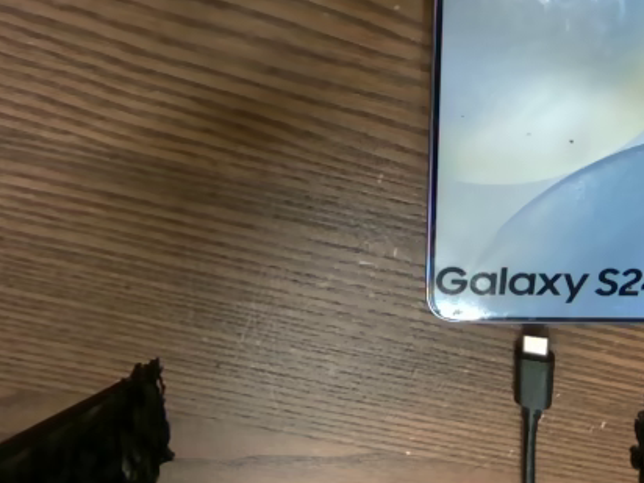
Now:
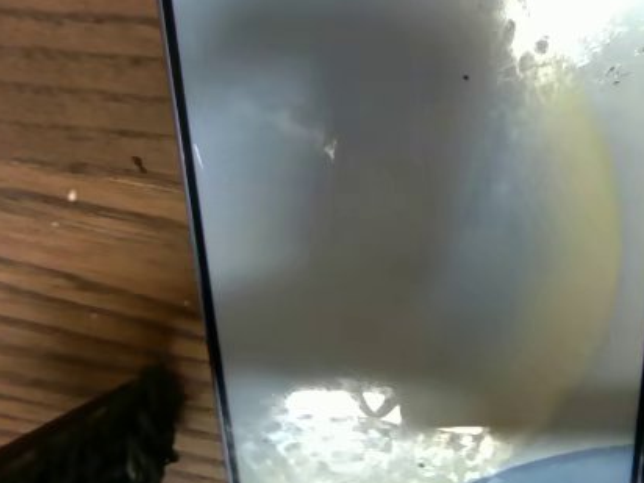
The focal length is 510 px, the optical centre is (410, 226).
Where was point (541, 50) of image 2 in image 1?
out of view
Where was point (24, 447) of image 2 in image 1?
on the gripper
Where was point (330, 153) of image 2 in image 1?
out of view
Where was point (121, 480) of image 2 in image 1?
on the gripper
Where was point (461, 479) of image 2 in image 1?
[580, 164]
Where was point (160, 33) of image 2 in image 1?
out of view
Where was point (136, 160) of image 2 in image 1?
out of view
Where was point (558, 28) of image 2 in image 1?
out of view
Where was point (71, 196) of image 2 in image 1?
out of view
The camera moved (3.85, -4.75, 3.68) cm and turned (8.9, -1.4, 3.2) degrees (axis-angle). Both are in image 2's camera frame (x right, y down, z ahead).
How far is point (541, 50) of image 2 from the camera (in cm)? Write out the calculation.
Match in image 1: out of view, so can't triangulate
Estimated depth ~ 7.9 cm
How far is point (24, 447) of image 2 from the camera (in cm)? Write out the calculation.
Match in image 1: it moves with the camera, so can't triangulate
Estimated depth ~ 6.5 cm
